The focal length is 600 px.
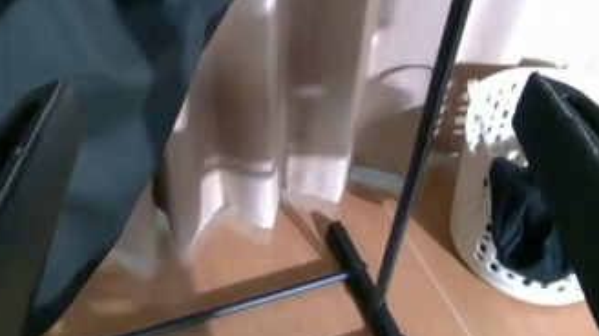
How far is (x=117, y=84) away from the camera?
0.413 metres

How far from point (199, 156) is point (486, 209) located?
1.732 feet

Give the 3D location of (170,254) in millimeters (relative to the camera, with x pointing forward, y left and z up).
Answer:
(1223, 267, -177)

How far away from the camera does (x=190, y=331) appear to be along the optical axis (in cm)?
111.4

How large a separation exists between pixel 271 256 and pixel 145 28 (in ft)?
2.818

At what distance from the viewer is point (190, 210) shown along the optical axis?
1.144m

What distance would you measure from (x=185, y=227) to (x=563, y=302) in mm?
739

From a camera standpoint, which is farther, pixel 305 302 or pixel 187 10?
pixel 305 302

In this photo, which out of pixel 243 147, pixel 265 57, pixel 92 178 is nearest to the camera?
pixel 92 178

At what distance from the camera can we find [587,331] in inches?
46.65

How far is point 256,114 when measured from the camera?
103.4cm

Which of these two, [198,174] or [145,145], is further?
[198,174]

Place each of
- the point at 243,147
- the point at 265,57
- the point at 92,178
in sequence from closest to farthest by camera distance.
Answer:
the point at 92,178 < the point at 265,57 < the point at 243,147

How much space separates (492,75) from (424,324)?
491 millimetres

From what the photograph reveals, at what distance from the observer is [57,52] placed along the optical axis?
13.53 inches

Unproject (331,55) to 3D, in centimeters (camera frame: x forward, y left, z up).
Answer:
(103.6, -5.3, 19.8)

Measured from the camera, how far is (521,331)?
46.24 inches

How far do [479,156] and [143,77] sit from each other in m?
0.766

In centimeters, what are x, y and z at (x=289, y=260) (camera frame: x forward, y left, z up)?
(124.1, 2.4, -18.7)

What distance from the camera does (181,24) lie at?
0.480 m

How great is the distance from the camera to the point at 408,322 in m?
1.167

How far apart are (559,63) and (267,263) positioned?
2.569ft

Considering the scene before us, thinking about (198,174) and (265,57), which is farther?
(198,174)
